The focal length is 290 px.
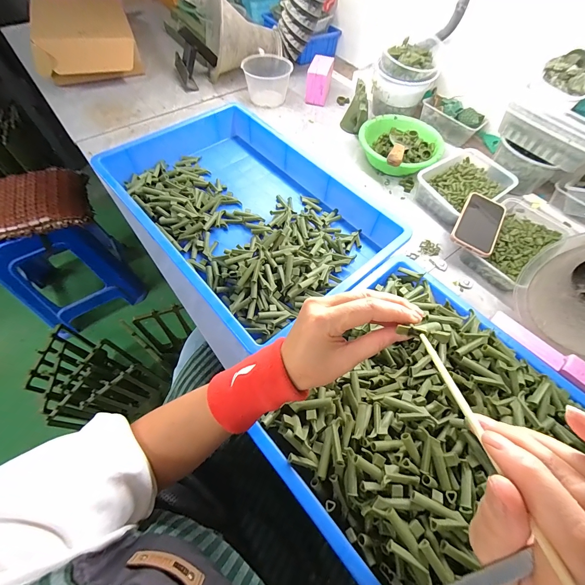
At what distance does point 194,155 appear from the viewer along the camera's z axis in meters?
0.72

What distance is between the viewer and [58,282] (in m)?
1.42

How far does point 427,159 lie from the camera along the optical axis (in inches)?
27.53

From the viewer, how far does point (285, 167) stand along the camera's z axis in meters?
0.70

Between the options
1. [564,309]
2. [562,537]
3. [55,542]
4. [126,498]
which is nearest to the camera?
[562,537]

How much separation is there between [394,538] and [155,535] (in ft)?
0.77

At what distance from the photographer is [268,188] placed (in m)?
0.68

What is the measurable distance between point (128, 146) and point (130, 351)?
840 millimetres

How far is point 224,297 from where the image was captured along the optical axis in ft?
1.70

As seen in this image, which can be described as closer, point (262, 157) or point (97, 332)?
point (262, 157)

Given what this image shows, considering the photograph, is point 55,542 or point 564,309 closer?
point 55,542

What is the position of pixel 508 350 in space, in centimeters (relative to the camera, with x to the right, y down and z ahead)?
(30.8, 8.2, 41.5)

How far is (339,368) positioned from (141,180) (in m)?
0.61

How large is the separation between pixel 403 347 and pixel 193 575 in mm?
357

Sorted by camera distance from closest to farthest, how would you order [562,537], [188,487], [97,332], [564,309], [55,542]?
[562,537] → [55,542] → [188,487] → [564,309] → [97,332]

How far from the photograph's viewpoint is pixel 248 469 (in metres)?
0.53

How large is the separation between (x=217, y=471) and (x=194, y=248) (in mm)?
403

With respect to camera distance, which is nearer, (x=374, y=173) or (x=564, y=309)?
(x=564, y=309)

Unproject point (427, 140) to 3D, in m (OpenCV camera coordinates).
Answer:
(0.343, -0.385, 0.740)

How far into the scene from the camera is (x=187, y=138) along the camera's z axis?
2.307 ft

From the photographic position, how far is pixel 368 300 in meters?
0.24

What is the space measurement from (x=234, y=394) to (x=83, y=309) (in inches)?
48.22

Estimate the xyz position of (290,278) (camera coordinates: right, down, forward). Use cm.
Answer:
(-0.3, -2.4, 51.4)
